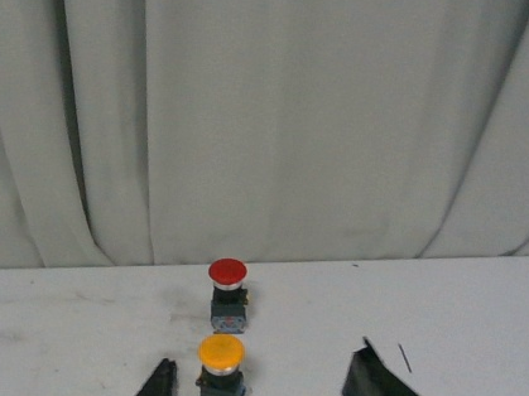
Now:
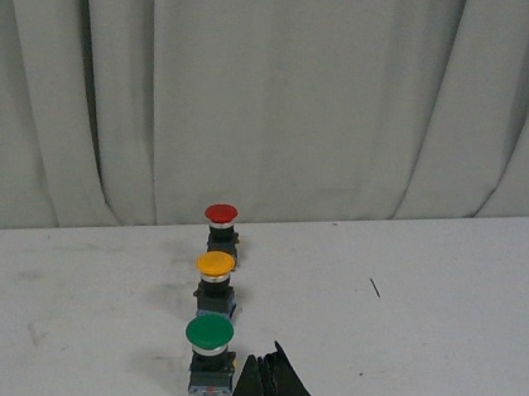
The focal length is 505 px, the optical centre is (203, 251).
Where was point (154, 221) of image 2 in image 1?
[151, 261]
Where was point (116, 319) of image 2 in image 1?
out of view
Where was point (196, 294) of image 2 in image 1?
[199, 383]
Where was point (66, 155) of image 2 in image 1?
[47, 197]
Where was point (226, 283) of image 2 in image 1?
[234, 374]
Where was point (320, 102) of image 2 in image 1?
[344, 137]
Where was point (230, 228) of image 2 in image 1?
[238, 289]
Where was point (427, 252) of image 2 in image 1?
[463, 306]
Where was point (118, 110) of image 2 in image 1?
[105, 146]
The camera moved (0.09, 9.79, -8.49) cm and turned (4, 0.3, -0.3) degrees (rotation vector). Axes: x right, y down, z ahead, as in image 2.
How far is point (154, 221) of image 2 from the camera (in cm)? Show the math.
Match in image 1: (151, 261)
Lens distortion: small
With the camera's turn undone = (151, 261) rotated by (-4, -0.3, 0.3) degrees = (148, 296)
Shift in y = 296 − 221 = 75 px
Pixels from centre = 296 − 251 = 45 px
Depth = (focal length × move down − pixels from centre × move ahead) ÷ shift = (505 × 9.79 − 45 × (-8.49)) ÷ 75 = (4943.95 − (-382.05)) ÷ 75 = 5326 ÷ 75 = 71.0 cm
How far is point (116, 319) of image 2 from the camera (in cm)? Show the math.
Match in image 1: out of view, so can't triangulate
Estimated depth ≈ 53.3 cm
